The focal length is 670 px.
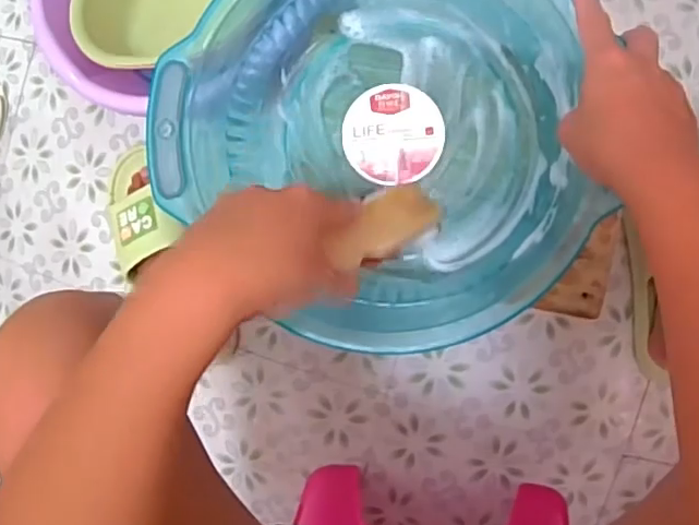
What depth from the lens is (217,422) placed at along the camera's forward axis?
2.728ft

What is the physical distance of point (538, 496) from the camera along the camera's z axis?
75.4 centimetres

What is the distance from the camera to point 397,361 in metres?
0.798

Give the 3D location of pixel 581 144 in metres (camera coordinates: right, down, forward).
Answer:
(0.119, -0.061, 0.328)

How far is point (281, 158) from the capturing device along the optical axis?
0.525 m

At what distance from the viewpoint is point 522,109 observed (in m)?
0.499

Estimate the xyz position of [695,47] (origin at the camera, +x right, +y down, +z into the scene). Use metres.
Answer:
(0.418, -0.260, 0.707)

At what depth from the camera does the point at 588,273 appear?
505 millimetres

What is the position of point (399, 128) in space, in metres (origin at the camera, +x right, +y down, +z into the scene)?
(0.038, -0.104, 0.514)

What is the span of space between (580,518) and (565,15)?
2.135 feet

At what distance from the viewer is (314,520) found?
708 millimetres

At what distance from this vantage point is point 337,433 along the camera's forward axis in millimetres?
819

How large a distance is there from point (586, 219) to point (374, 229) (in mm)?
135

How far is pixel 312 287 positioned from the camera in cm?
31.6
